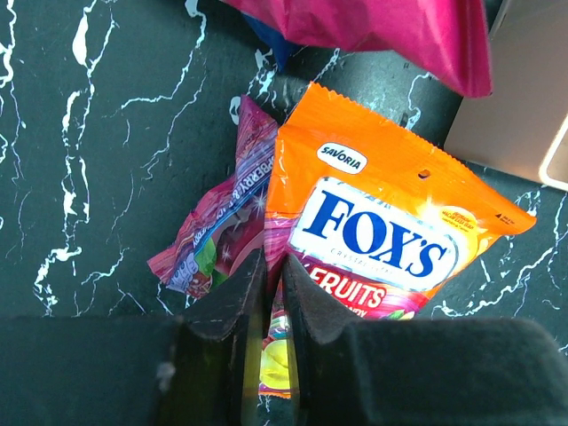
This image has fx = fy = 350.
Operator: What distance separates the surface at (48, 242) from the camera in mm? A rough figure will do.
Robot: 240
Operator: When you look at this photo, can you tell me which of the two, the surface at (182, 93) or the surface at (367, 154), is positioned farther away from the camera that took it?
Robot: surface at (182, 93)
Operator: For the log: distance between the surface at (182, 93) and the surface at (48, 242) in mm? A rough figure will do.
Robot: 142
